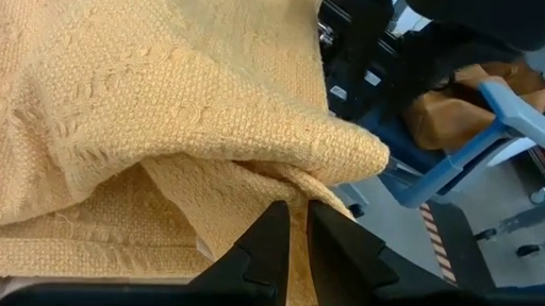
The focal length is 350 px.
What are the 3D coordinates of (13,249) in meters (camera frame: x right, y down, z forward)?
(-0.099, 0.037, 0.125)

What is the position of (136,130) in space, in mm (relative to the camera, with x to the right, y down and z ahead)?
(-42, -7, 105)

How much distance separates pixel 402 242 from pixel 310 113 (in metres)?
1.663

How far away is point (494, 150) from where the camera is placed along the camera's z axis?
778mm

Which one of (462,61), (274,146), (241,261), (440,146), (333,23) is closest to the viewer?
(241,261)

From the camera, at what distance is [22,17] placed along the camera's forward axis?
158 mm

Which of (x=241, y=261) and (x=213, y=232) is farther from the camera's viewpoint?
(x=213, y=232)

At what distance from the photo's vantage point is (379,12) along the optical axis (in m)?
0.172

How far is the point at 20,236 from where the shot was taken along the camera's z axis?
0.423ft

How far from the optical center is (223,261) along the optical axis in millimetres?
65

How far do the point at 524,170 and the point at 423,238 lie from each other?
2.330m

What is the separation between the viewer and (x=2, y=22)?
0.154 m

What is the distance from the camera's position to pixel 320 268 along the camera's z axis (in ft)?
0.281

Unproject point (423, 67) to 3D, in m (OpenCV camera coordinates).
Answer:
(0.077, -0.044, 0.180)

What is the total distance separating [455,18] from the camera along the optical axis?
0.111m

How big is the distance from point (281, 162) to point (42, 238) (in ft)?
0.336

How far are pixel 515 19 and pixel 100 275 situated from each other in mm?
171

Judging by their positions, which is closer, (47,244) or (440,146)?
(47,244)

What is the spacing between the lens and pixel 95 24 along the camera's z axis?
0.403ft

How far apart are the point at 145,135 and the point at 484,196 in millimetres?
2892

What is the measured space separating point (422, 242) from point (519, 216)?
2.858 ft

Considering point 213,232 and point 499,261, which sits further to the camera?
point 499,261

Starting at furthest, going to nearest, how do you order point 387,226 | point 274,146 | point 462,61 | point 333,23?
point 387,226
point 333,23
point 462,61
point 274,146
